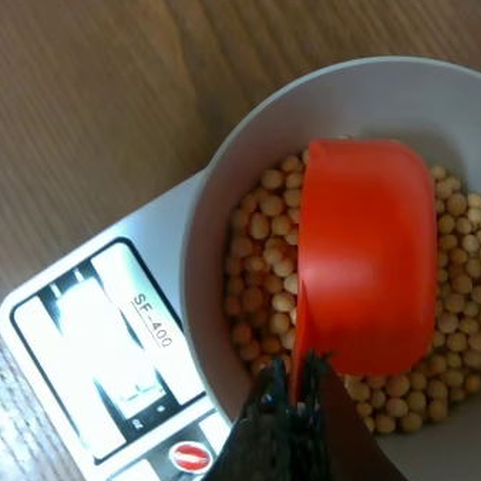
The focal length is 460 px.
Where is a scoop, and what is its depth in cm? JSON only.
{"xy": [369, 231], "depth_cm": 10.2}
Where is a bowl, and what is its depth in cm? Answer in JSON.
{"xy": [417, 100], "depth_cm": 13.9}
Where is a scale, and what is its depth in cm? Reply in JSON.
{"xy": [88, 319], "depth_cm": 17.4}
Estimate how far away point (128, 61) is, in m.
0.208
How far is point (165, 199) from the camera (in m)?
0.177
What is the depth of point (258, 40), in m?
0.214
